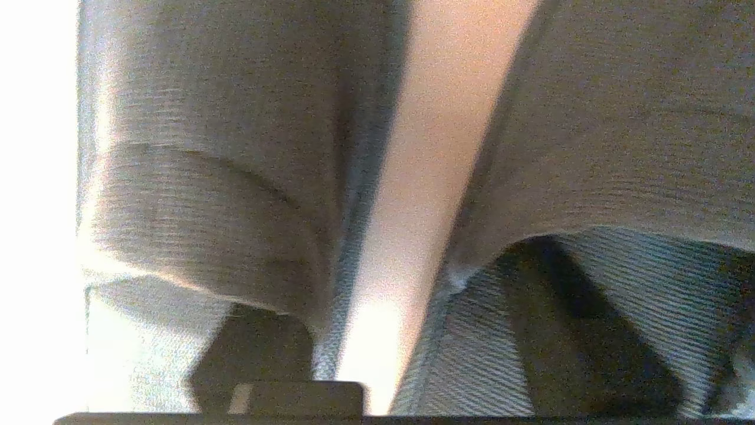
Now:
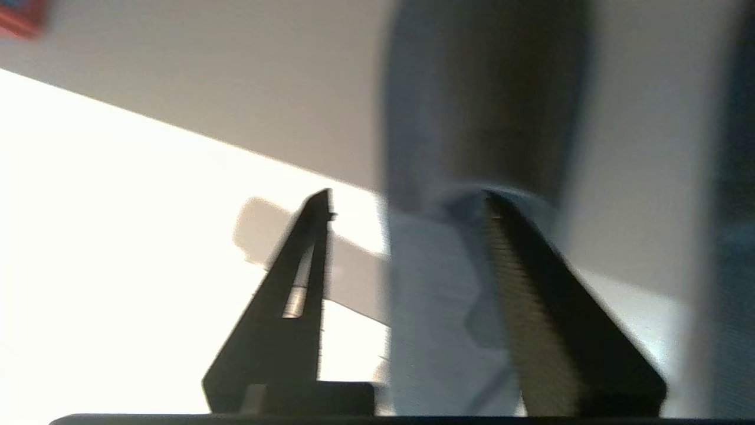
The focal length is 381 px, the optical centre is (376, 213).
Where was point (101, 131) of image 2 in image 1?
out of view
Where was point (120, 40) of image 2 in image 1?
out of view
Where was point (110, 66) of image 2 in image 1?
out of view
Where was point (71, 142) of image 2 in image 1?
out of view
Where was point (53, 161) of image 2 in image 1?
out of view
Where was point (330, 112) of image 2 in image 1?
out of view
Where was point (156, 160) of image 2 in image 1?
out of view
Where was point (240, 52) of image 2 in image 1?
out of view
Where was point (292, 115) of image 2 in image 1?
out of view
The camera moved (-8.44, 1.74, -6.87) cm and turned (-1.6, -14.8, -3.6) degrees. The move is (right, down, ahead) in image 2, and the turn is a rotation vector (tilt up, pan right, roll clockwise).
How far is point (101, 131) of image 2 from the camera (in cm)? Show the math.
Same point in image 1: out of view, so can't triangulate
Depth: about 30.6 cm
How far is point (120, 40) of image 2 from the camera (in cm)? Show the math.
Same point in image 1: out of view, so can't triangulate
Depth: about 30.1 cm
